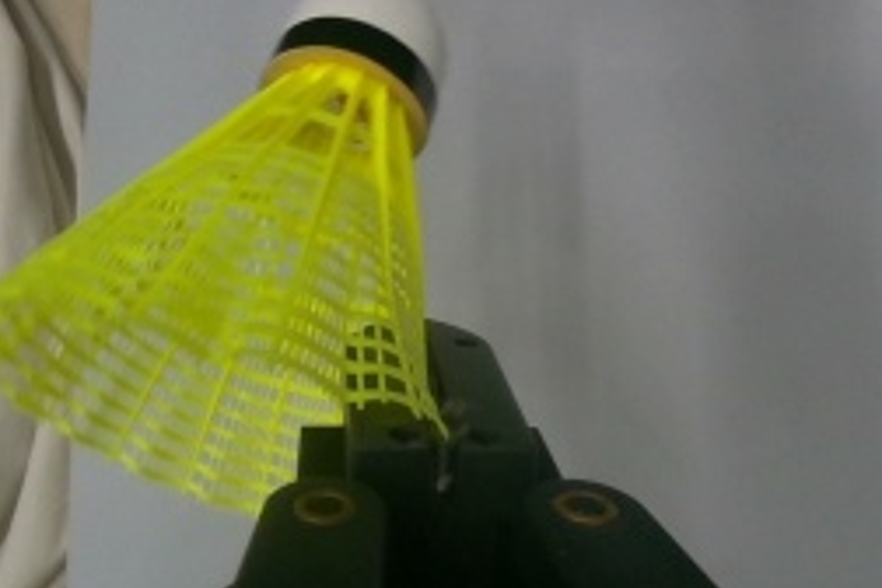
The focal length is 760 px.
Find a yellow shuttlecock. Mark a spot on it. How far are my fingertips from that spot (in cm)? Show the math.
Where the fingertips would meet: at (394, 390), depth ~ 11.2 cm
Yellow shuttlecock: at (208, 320), depth ~ 8.4 cm
Forward = object depth - fingertip depth = 8.4 - 11.2 = -2.8 cm
Right of the fingertips ~ -2.3 cm
Down from the fingertips ~ -0.9 cm
Distance = sqrt(forward**2 + right**2 + down**2) = sqrt((-2.8)**2 + (-2.3)**2 + (-0.9)**2) = 3.7 cm
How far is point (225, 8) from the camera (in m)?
0.236
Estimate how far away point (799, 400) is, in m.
0.186
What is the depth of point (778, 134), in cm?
19.5
